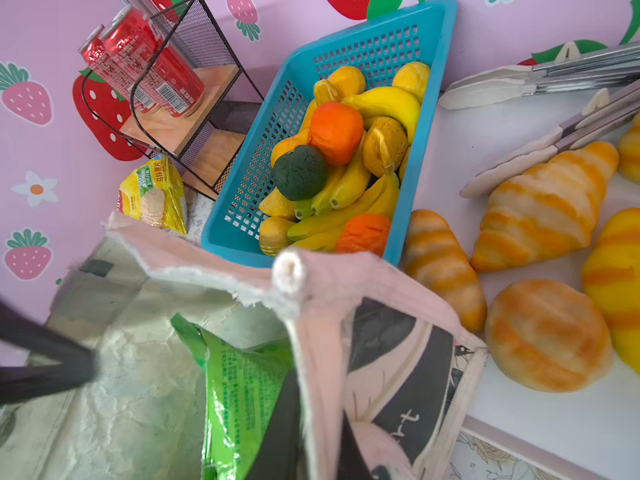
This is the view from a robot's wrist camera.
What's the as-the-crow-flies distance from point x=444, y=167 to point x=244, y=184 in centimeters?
Approximately 27.3 cm.
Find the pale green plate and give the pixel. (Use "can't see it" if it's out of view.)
can't see it
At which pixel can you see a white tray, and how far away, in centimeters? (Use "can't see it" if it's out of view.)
x=470, y=137, 34.6 cm
